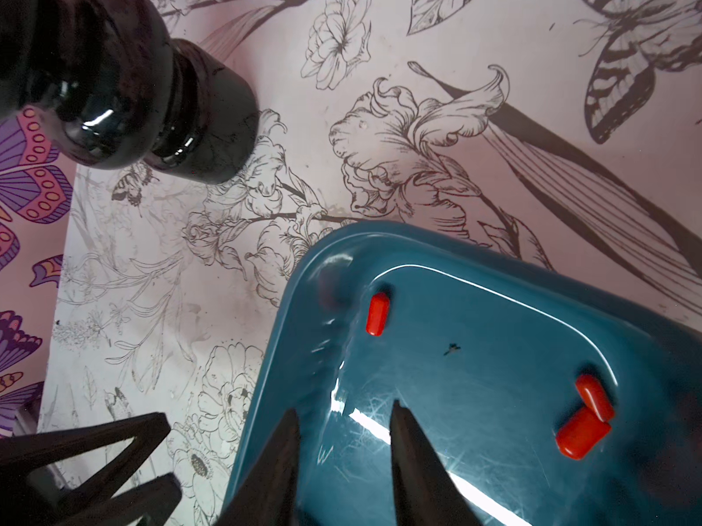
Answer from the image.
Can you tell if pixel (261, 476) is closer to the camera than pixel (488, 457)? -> Yes.
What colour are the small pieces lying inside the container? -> They are red.
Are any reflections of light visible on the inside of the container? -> Yes, bright white reflections are visible on the container's glossy interior.
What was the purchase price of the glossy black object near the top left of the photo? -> The photo does not show the price of that object, so it cannot be determined.
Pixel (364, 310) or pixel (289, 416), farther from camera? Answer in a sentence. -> Of pixel (364, 310) and pixel (289, 416), the one farther from the camera is pixel (364, 310).
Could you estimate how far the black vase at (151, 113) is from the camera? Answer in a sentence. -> From the viewpoint of this photo, the black vase at (151, 113) is 17.0 cm away.
